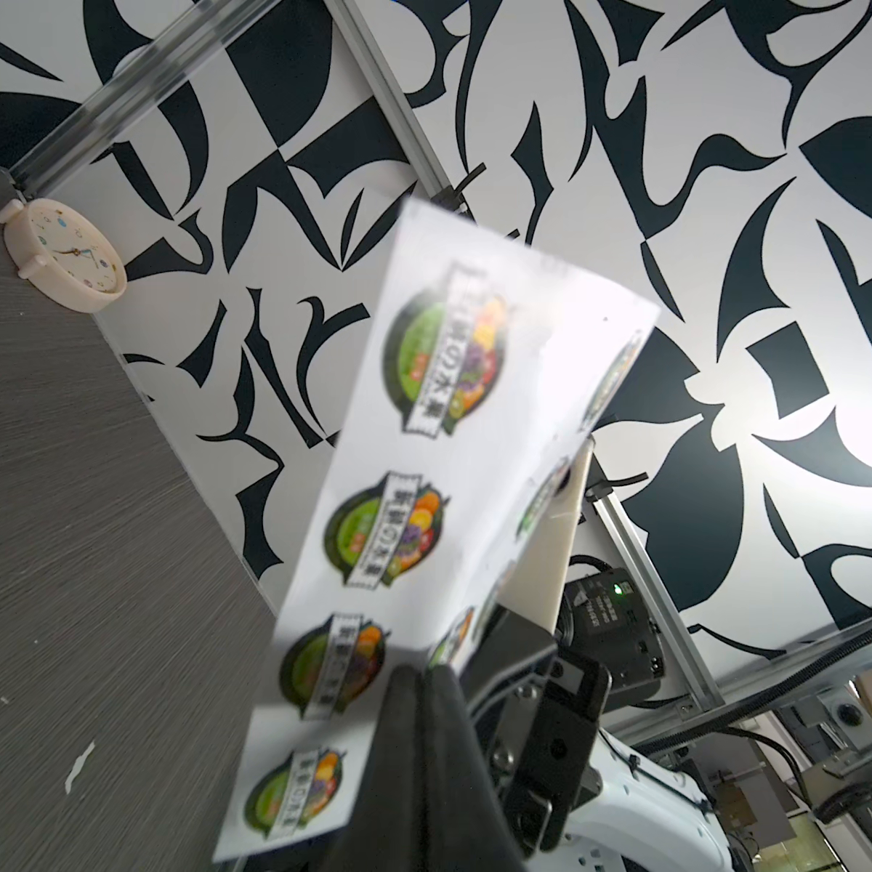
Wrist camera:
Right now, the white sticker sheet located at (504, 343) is 3 inches from the gripper tips.
